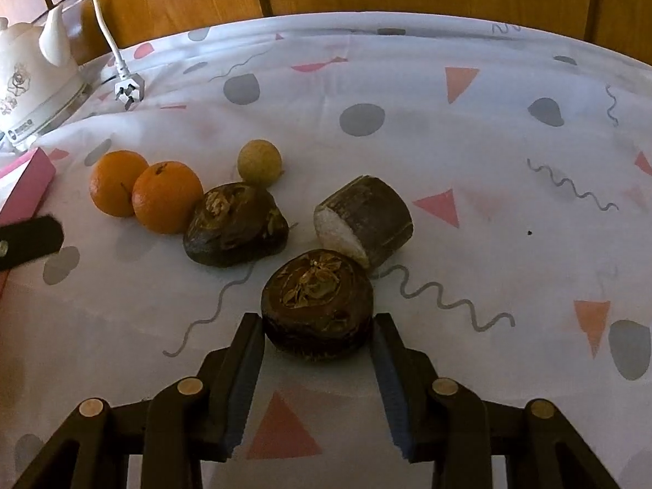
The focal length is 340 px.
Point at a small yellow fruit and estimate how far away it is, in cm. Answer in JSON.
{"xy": [261, 166], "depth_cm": 17.5}
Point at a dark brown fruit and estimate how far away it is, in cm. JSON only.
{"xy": [318, 298], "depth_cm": 11.3}
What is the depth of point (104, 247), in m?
0.169
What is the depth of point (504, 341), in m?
0.111
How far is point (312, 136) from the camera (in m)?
0.206
